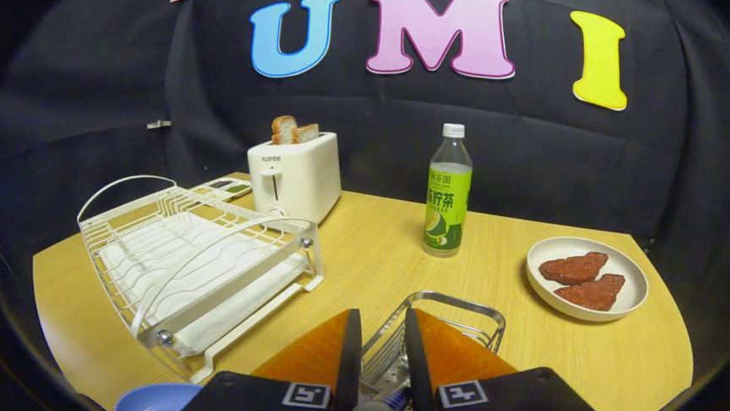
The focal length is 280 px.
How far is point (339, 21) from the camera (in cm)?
55.7
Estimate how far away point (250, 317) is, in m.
0.244
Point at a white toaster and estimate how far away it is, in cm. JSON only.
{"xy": [295, 176], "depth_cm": 41.0}
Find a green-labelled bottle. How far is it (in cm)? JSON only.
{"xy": [448, 193], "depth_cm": 35.2}
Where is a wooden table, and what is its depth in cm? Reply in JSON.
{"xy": [379, 257], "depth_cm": 40.0}
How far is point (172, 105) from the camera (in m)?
0.787
